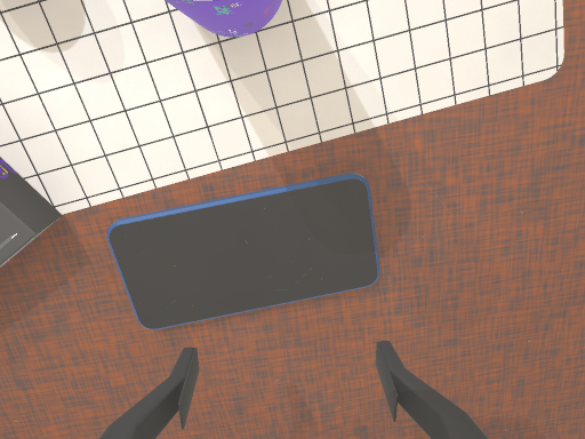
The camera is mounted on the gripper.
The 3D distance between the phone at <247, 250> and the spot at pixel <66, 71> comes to 134 mm.
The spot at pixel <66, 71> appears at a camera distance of 214 mm.
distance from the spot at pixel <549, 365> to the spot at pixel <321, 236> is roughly 204 mm
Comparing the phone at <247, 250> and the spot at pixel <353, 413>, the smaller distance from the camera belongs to the phone at <247, 250>.
